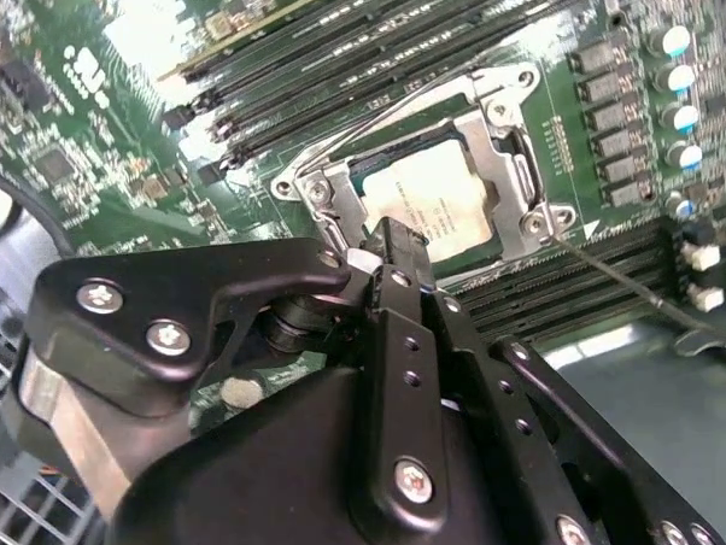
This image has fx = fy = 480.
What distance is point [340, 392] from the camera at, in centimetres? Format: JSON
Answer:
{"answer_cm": 8}
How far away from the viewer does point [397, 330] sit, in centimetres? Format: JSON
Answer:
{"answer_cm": 9}
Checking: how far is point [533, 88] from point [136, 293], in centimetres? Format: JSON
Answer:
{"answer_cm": 15}
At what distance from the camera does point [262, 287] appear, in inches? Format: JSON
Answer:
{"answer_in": 4}
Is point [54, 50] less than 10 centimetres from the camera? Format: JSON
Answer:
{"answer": false}
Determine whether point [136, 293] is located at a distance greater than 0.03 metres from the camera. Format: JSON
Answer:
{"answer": true}
